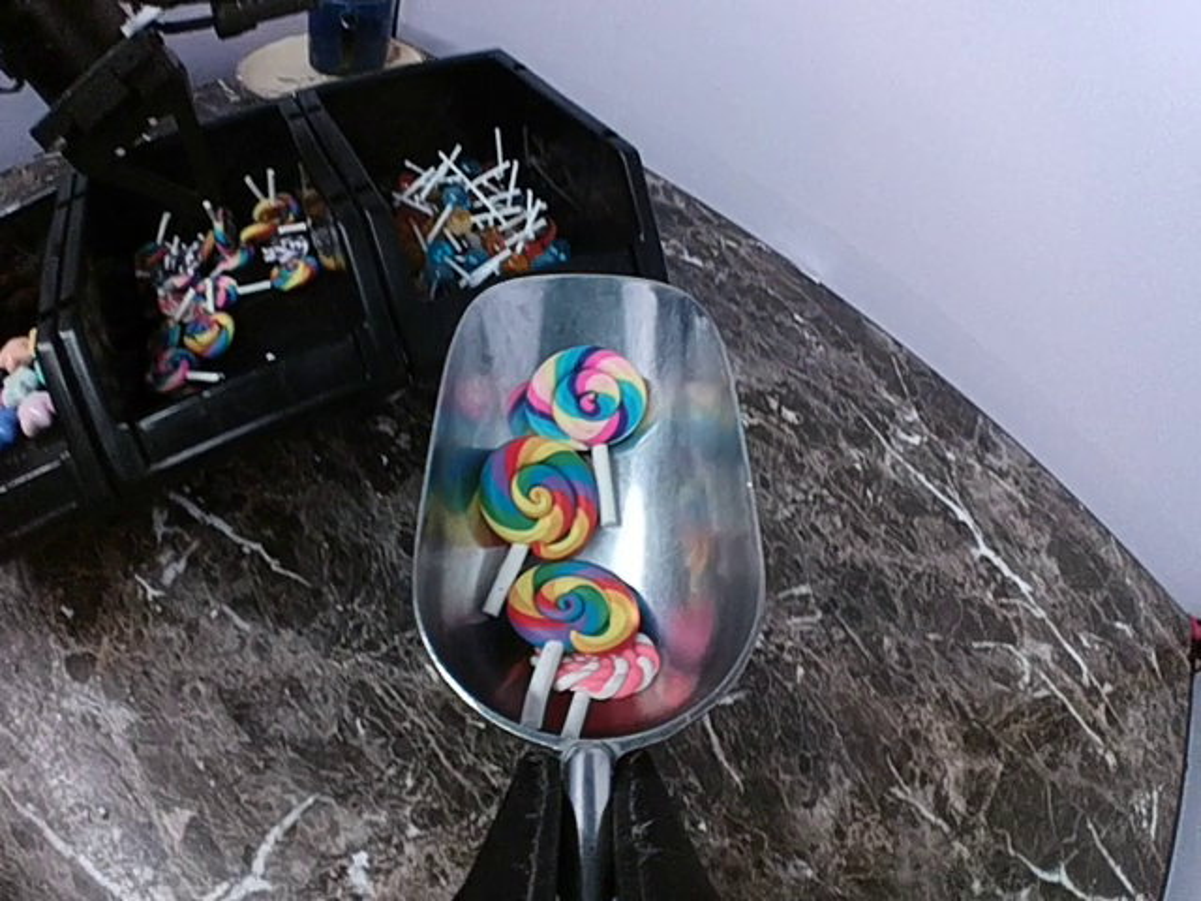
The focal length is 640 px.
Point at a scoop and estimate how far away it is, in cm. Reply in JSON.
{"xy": [685, 549], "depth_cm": 11.3}
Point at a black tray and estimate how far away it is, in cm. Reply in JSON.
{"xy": [381, 121], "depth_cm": 30.7}
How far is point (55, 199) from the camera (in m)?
0.227
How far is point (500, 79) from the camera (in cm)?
31.5
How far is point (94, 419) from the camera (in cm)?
18.3
